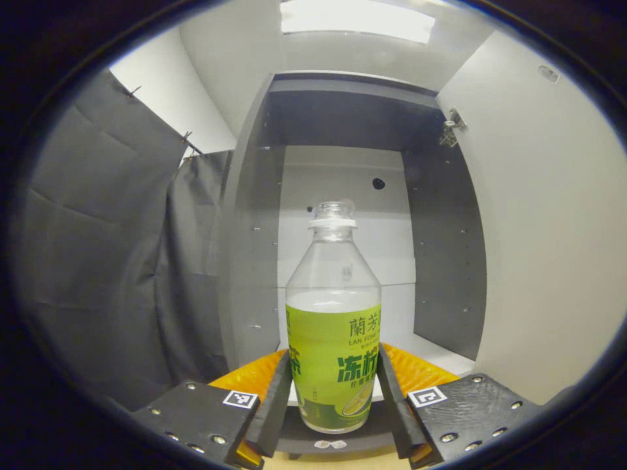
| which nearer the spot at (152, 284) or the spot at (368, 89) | the spot at (368, 89) |
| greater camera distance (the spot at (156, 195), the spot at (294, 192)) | the spot at (156, 195) |
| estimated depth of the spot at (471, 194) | 0.294 m |
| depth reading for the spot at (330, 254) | 0.119 m |
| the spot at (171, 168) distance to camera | 1.023 m |
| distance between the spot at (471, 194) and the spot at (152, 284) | 1.244 m |
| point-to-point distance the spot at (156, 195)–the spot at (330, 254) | 1.204 m |
